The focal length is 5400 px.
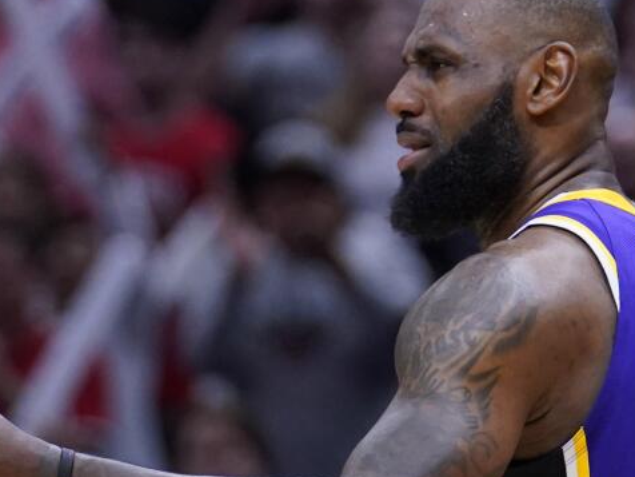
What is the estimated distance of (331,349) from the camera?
2146 cm

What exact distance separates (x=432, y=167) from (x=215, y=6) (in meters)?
18.8

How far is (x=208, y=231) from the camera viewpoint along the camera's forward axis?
23.3 metres

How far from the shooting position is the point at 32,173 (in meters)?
23.8

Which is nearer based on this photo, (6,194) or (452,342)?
(452,342)

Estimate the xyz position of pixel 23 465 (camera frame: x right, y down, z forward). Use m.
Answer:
(-0.42, 0.32, 7.66)

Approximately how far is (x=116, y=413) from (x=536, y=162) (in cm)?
1339

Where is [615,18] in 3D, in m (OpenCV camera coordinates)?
(1.30, -0.96, 23.59)

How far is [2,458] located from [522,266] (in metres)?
1.10

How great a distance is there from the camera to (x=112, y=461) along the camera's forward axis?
7.91 metres

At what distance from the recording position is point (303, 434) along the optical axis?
21.4m

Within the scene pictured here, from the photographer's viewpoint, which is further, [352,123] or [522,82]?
[352,123]

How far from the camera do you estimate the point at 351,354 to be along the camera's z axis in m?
21.4

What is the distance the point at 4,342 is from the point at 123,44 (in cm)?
481

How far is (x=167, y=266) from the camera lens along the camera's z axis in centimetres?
2331

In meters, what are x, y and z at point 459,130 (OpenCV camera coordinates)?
(0.24, -0.18, 8.98)

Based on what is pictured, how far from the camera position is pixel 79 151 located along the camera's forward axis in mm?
24970

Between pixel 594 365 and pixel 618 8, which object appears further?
pixel 618 8

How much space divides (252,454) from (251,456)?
3 cm

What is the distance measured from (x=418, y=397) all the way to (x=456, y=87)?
3.31 ft

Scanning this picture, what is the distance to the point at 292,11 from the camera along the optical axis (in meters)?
26.8
